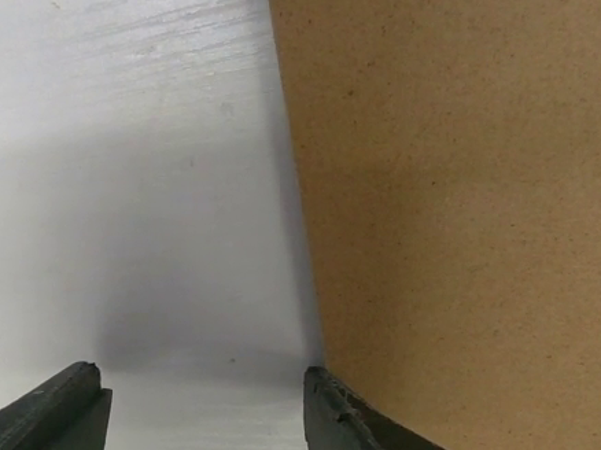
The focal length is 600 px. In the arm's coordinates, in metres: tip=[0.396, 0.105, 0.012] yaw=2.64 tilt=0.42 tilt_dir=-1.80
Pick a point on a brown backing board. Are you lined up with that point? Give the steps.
Brown backing board: at (550, 120)
Going straight down, the gripper lands at: (203, 370)
Gap right in the image ≈ 0.068 m
Gap up in the image ≈ 0.065 m
Image right, in the arm's axes = (cos(yaw), sin(yaw)) = (cos(2.64), sin(2.64)) = (-0.877, 0.481)
Image up, in the arm's axes = (-sin(yaw), cos(yaw)) = (-0.481, -0.877)
Move = gap right × image right + gap up × image up = 0.068 × (-0.877, 0.481) + 0.065 × (-0.481, -0.877) = (-0.091, -0.024) m
Target = tip + move = (0.396, 0.105) + (-0.091, -0.024) = (0.305, 0.081) m
Length of the move = √((-0.091)² + (-0.024)²) = 0.094 m
Lined up (within 0.02 m)? 0.094 ≥ 0.02, so no
